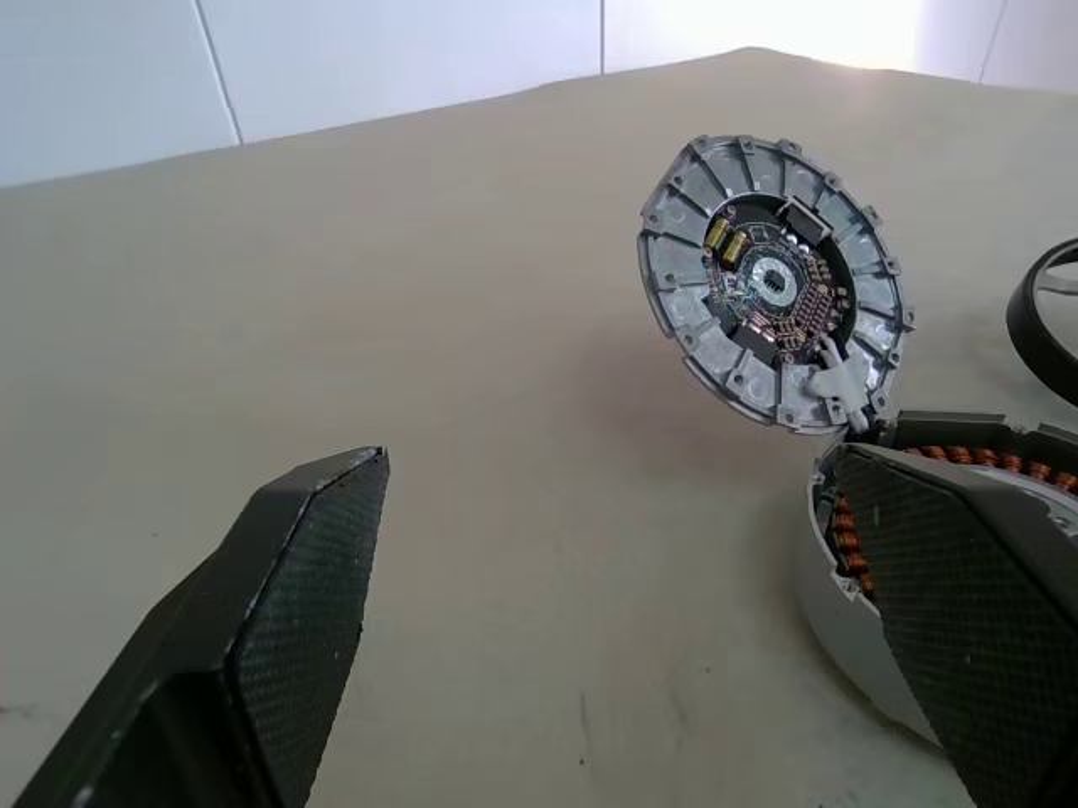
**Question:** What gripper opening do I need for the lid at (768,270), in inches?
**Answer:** 3.2 in.

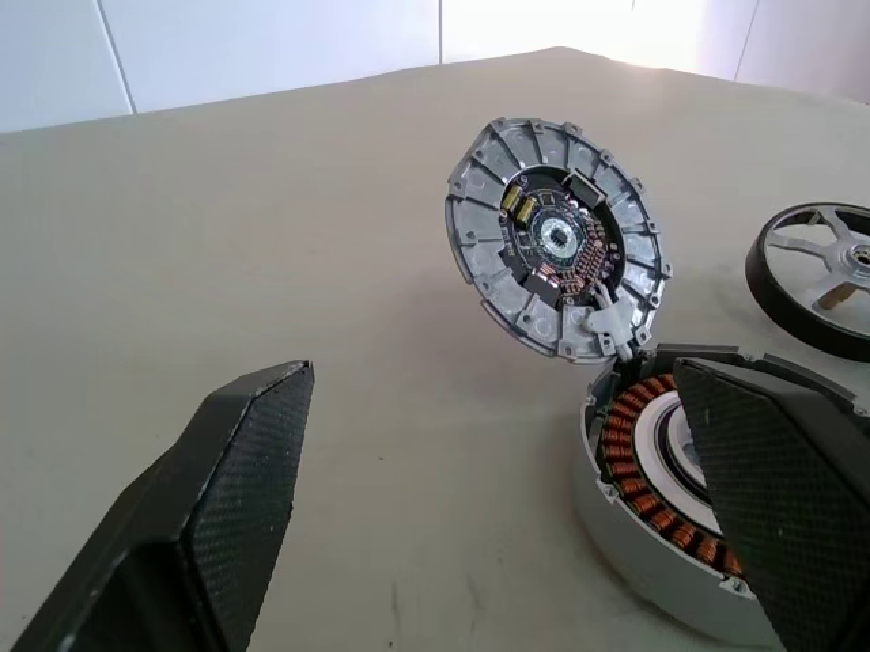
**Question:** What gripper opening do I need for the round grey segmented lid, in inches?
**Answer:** 3.1 in.

